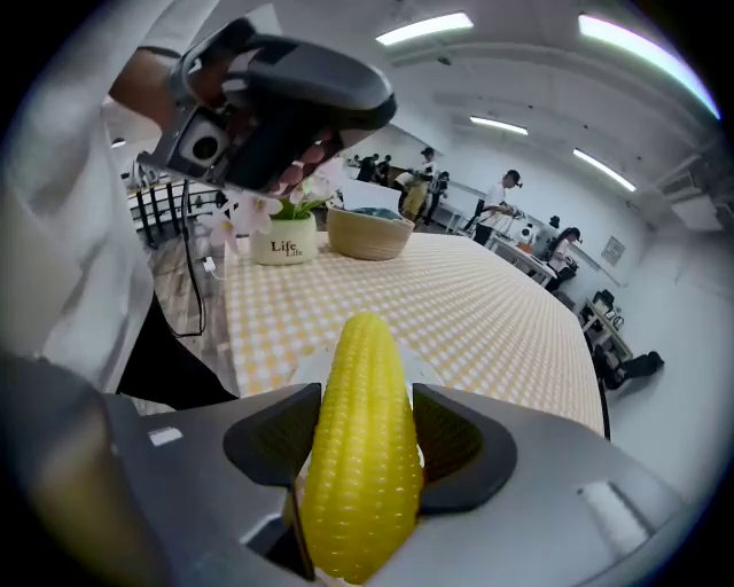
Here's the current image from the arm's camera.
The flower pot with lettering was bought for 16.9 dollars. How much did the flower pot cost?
16.9 dollars

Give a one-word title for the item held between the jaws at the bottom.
Corn

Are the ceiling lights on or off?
The ceiling lights are on.

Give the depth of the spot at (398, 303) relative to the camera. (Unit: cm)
About 28 centimetres.

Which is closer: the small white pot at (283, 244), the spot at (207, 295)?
The small white pot at (283, 244), it seems.

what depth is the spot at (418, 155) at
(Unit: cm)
392 centimetres from the camera.

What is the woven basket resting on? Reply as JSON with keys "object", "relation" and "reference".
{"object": "woven basket", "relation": "on", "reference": "checkered tablecloth"}

